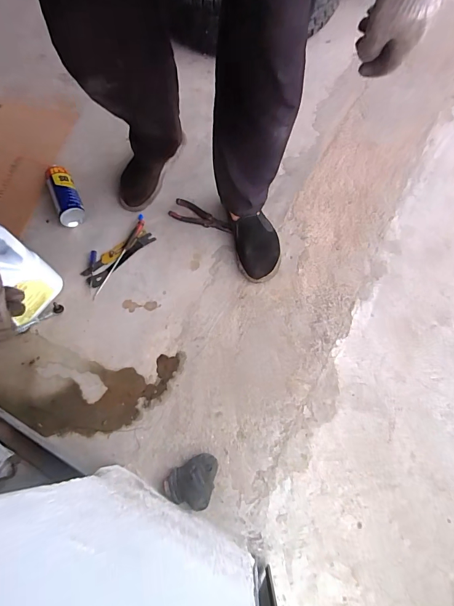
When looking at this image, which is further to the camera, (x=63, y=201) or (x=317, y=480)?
(x=63, y=201)

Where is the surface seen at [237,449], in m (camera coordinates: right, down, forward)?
(0.021, 0.290, 0.692)

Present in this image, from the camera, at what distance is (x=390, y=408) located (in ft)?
2.430

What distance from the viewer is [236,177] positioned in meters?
0.700

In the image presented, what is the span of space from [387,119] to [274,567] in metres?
1.128

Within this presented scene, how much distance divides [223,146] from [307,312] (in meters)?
0.391

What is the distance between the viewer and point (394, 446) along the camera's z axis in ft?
2.359

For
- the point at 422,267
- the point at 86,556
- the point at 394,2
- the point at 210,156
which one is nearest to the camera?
the point at 394,2

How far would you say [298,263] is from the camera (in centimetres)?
83.6

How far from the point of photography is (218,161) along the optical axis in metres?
0.720

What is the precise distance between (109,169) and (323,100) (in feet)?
2.116

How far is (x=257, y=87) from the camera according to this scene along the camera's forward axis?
486 mm

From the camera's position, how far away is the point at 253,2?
40.7 centimetres

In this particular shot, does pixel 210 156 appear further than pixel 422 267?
Yes

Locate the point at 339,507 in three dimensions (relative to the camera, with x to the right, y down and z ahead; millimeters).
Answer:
(216, 393, 671)

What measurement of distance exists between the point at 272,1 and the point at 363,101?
0.734 metres

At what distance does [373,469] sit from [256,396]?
270 mm

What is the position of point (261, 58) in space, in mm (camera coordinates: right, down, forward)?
(44, -317, 454)

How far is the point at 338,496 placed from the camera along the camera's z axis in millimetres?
676

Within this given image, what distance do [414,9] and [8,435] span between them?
3.152 ft

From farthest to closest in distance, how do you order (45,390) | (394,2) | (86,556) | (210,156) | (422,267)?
1. (210,156)
2. (422,267)
3. (45,390)
4. (86,556)
5. (394,2)

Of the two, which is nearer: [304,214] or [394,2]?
[394,2]

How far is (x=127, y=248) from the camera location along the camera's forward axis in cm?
87.2
